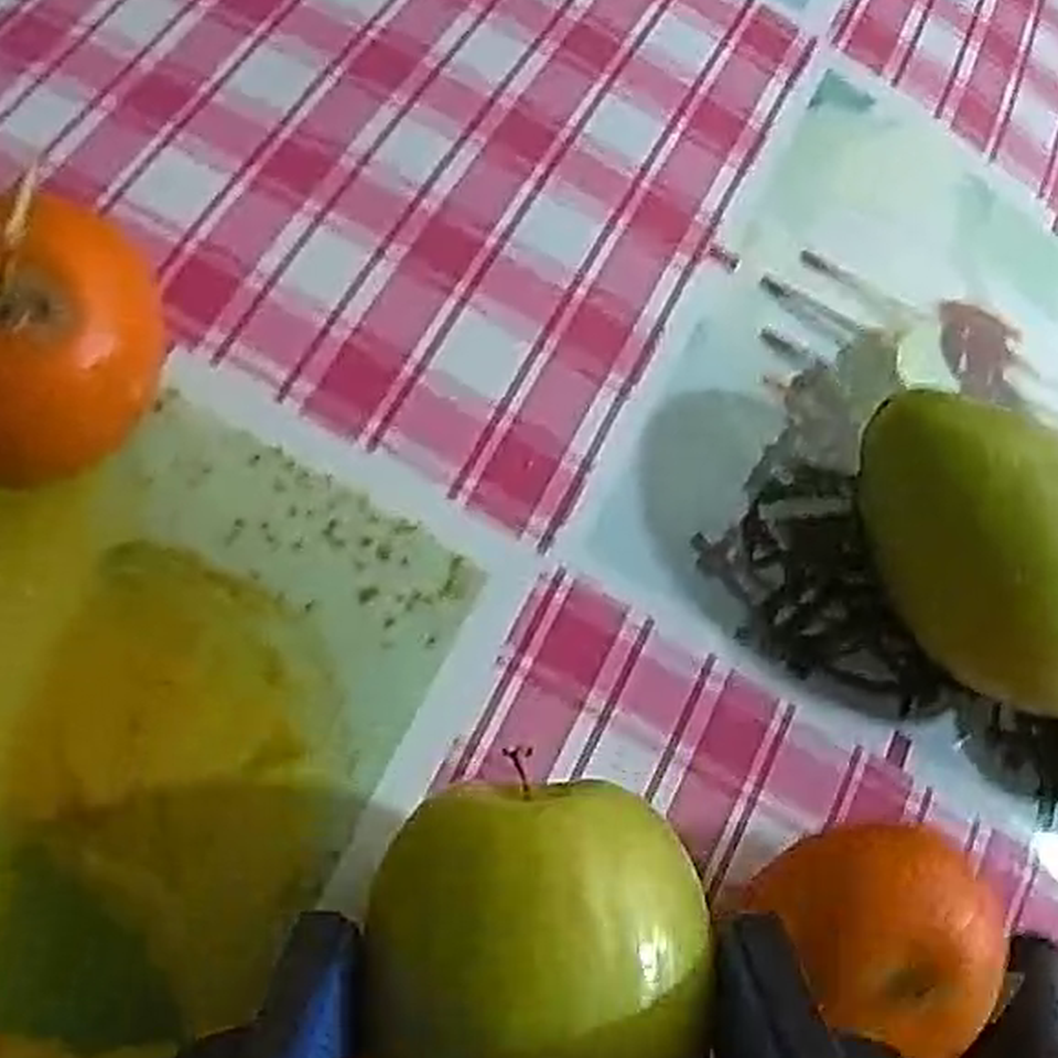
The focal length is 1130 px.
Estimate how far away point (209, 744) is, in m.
0.138
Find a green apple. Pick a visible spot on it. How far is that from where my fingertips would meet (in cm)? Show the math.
Where the fingertips would meet: pixel (523, 940), depth: about 13.1 cm
Green apple: pixel (529, 923), depth: about 10.1 cm
Ahead = object depth - fingertip depth = 10.1 - 13.1 = -3.0 cm
Right of the fingertips: about 0.1 cm
Down from the fingertips: about -1.0 cm
Total distance = sqrt(ahead^2 + right^2 + down^2) = sqrt((-3.0)^2 + 0.1^2 + (-1.0)^2) = 3.2 cm
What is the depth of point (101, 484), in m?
0.140
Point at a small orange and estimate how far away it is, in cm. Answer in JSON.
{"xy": [896, 923], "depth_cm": 12.8}
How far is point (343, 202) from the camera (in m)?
0.158
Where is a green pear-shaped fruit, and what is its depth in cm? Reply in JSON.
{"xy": [1018, 559], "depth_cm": 14.2}
